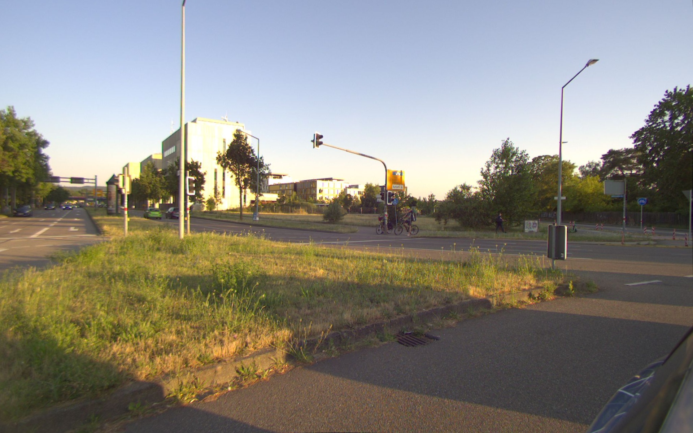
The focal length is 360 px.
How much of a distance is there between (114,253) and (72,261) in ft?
7.15

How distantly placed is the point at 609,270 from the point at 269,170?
38.2m

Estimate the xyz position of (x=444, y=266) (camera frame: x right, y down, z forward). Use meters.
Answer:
(2.37, 1.19, 8.25)

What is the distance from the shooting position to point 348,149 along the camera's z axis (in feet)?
78.0

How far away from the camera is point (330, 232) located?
26616mm

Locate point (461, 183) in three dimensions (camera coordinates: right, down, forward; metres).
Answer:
(10.64, -2.46, 31.91)

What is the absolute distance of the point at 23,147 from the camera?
148 feet

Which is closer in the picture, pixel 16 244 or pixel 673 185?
pixel 16 244

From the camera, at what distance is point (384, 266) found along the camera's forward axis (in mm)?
7844

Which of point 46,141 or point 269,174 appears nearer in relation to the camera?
point 269,174

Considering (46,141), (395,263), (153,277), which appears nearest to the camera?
(153,277)

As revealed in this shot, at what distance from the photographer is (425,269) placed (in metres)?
7.64

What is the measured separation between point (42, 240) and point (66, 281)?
561 inches

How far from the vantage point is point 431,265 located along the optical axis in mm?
8258

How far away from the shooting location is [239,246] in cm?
1165

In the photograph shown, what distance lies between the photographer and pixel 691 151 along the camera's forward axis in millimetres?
56233

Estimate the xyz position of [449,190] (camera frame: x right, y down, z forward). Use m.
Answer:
(9.53, -1.86, 31.78)

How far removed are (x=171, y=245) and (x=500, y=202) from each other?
27346mm

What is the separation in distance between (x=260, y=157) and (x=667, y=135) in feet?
183

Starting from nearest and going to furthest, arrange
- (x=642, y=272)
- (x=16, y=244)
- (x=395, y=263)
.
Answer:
(x=395, y=263), (x=642, y=272), (x=16, y=244)

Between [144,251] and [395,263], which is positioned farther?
[144,251]

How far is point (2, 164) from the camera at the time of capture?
4610 centimetres

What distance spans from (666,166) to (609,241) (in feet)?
147
